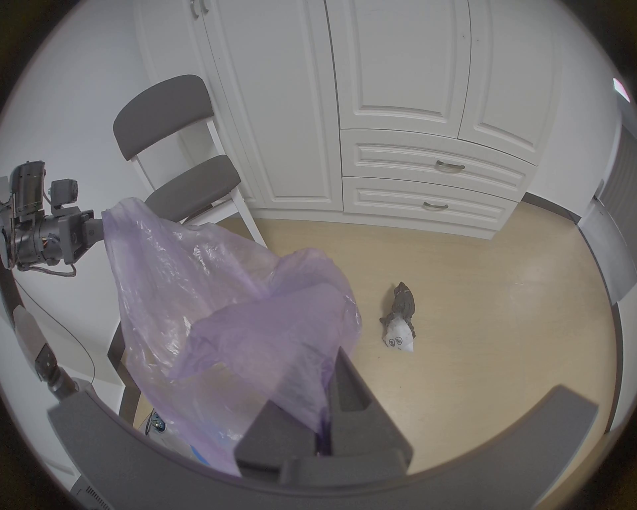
[request] distance camera the spot at pixel (x=422, y=336)
Options: 81 centimetres | 49 centimetres
[reply] 49 centimetres
[request] Distance of the spot at pixel (x=270, y=144) from camera < 30 centimetres?
Options: Yes | No
[reply] No
[request] Could you estimate how far the spot at pixel (x=242, y=148) is from the camera?
Options: 107 centimetres | 62 centimetres
[reply] 62 centimetres
